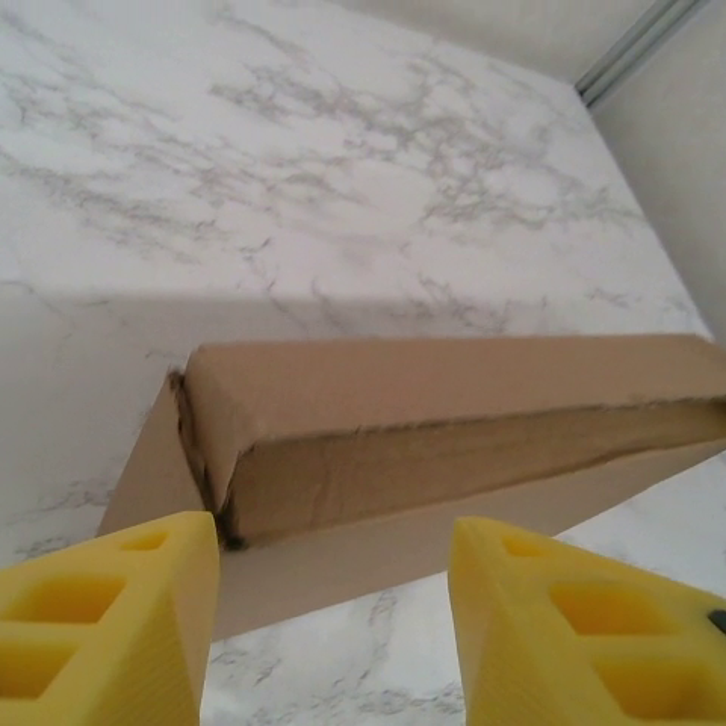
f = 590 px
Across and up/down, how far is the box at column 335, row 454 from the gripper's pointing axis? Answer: 1 millimeter left and 25 millimeters down
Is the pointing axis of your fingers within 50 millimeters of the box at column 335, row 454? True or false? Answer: true
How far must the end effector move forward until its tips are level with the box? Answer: ~54 millimeters
